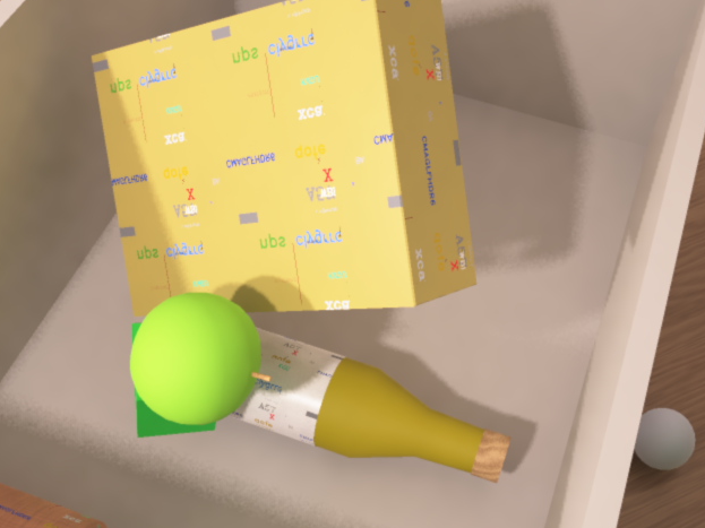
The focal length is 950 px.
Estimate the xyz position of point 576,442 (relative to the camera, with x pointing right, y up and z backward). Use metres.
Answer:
(0.130, -0.104, -0.544)

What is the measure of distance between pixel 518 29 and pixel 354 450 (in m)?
0.361

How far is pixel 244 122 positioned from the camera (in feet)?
1.710

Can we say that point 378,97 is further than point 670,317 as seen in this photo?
No

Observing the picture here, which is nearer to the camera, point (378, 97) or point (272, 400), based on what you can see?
point (378, 97)

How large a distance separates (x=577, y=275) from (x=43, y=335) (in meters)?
0.391

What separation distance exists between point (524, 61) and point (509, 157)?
7.8cm

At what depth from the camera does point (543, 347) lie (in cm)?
67.2

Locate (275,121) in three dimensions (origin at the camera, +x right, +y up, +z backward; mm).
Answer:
(-41, 76, -508)

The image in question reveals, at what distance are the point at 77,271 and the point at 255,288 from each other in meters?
0.229

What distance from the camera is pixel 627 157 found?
2.555 feet

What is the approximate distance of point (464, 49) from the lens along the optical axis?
30.64 inches

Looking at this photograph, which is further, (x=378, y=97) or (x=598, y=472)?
(x=378, y=97)

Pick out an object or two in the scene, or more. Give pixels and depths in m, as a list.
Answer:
- ball (664, 439): 0.593 m
- bottle (360, 412): 0.580 m
- box (292, 155): 0.505 m

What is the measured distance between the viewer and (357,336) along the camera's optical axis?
0.677 m

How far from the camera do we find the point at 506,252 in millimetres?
721

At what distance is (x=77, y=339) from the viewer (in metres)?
0.676

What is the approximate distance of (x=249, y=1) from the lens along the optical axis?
2.714 ft
